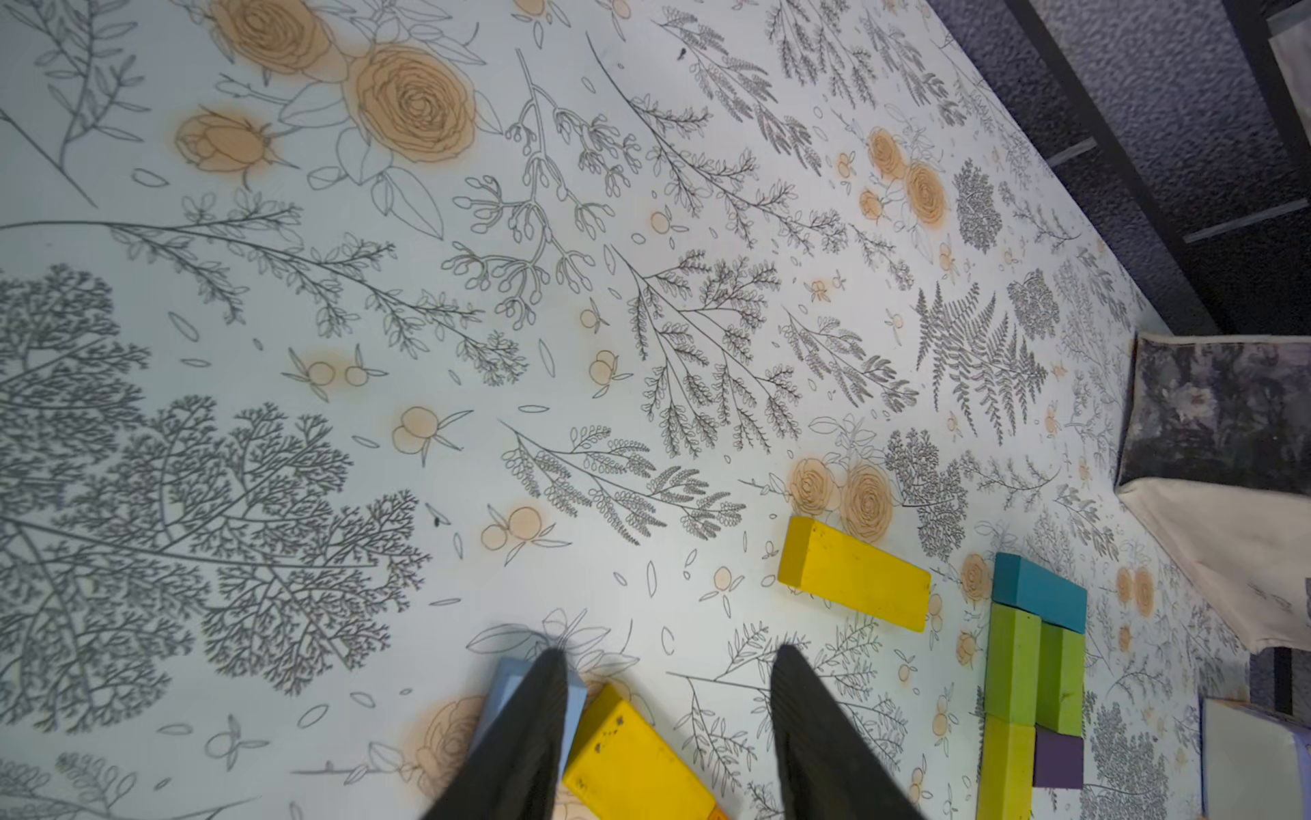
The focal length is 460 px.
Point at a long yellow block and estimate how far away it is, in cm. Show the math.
Location: (830, 565)
Edge pixels: (846, 605), (868, 545)
Apparent span = √((868 − 846)² + (605 − 545)²) = 64 px
Real span ≈ 2.9 cm
Depth = focal length × real span ÷ apparent span = 460 × 2.9 ÷ 64 = 20.8 cm
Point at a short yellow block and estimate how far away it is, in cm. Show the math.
Location: (1008, 741)
Edge pixels: (982, 766), (1033, 771)
Apparent span = √((1033 − 982)² + (771 − 766)²) = 51 px
Real span ≈ 3.0 cm
Depth = focal length × real span ÷ apparent span = 460 × 3.0 ÷ 51 = 27.1 cm
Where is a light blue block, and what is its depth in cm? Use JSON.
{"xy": [1031, 588], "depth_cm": 29.0}
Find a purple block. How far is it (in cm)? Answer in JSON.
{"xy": [1058, 749], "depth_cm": 28.7}
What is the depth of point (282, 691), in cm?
13.0
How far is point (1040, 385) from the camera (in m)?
0.346
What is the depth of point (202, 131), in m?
0.132
